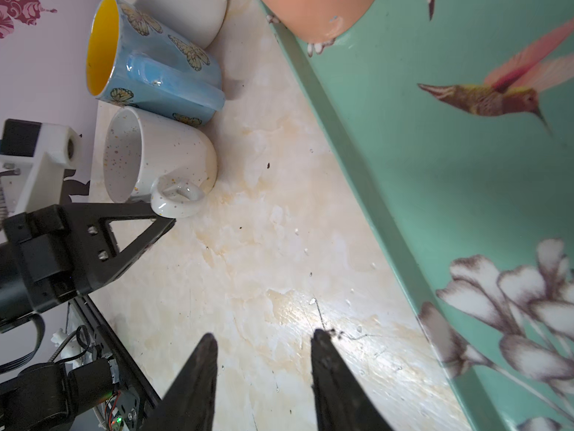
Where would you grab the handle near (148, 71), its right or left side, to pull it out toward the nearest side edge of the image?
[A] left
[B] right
A
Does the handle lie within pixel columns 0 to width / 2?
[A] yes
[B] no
A
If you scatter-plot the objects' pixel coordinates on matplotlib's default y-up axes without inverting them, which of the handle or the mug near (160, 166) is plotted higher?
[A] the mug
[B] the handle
A
